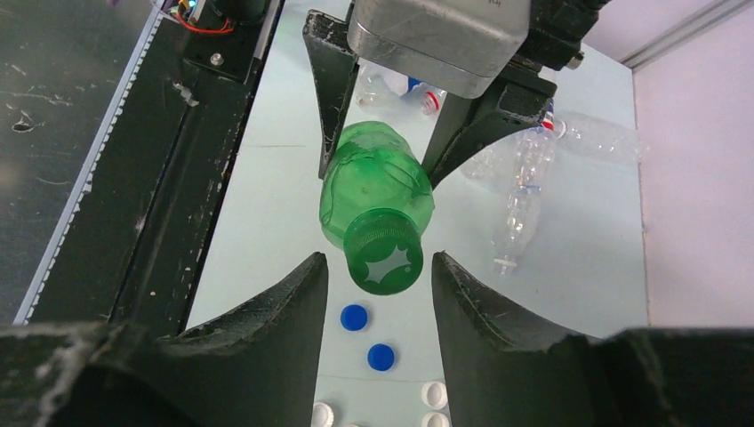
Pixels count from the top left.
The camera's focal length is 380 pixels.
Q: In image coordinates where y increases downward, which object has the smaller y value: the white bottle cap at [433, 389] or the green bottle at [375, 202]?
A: the green bottle
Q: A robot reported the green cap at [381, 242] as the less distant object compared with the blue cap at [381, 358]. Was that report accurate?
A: yes
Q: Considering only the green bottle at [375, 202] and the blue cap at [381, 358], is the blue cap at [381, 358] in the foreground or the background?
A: the background
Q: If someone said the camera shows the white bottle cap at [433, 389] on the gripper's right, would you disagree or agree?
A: agree
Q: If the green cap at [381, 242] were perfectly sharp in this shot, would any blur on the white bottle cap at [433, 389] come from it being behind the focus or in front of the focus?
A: behind the focus
